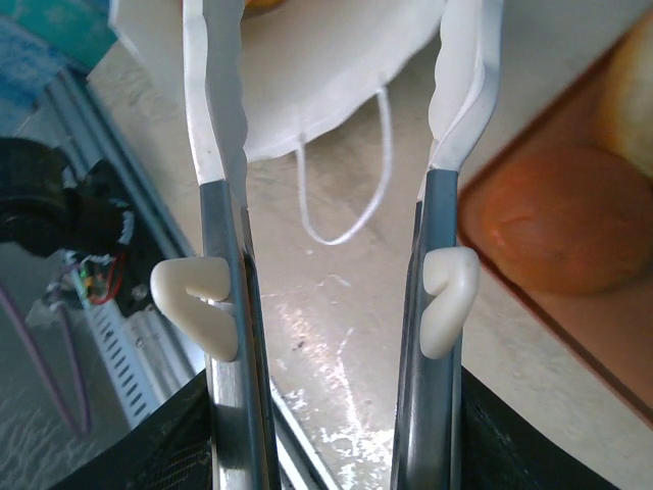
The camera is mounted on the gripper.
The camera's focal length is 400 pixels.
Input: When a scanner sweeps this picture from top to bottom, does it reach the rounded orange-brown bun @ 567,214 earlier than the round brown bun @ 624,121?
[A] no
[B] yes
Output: [A] no
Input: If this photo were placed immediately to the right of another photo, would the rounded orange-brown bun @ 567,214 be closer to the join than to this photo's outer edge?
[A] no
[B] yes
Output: [A] no
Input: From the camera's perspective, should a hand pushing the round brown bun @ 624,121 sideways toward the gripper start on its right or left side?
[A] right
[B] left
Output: [A] right
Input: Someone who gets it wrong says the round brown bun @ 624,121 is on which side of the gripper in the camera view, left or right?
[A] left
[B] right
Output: [A] left
